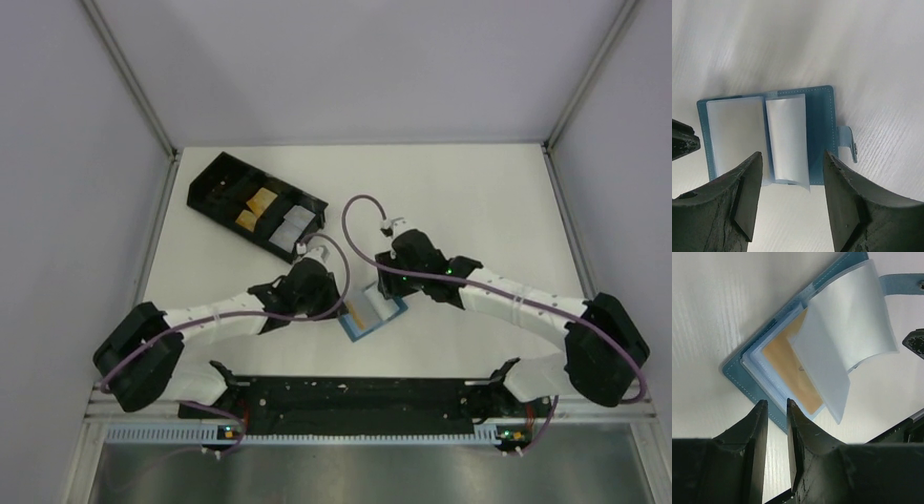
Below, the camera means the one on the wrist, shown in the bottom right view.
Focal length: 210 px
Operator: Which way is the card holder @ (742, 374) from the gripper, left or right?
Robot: left
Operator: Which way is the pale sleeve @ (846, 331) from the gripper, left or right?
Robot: right
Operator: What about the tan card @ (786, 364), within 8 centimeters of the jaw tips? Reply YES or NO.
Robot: YES
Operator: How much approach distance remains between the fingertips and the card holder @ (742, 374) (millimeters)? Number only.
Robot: 22
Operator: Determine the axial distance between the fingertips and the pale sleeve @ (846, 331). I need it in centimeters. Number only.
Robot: 7.5
